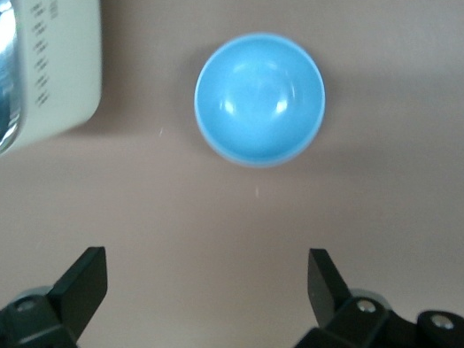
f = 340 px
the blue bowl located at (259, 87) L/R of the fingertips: right
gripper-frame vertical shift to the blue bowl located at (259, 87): up: 4.0 inches
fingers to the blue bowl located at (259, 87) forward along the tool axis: 9.4 inches
